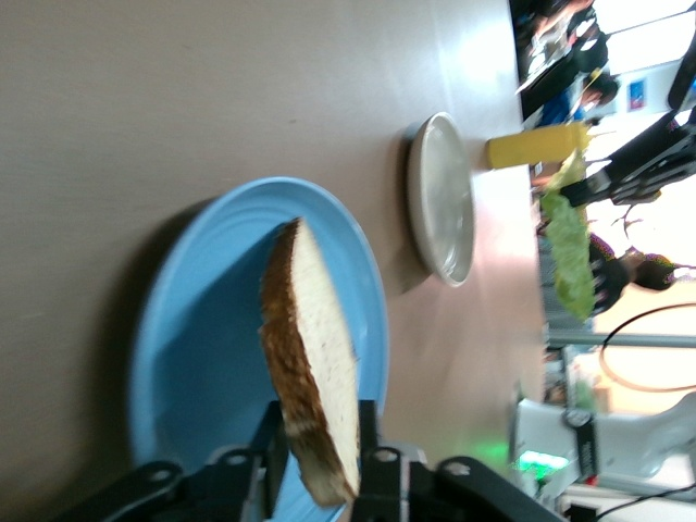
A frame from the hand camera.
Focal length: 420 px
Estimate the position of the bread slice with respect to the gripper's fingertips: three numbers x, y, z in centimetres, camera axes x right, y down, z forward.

-0.6, -3.6, -1.0

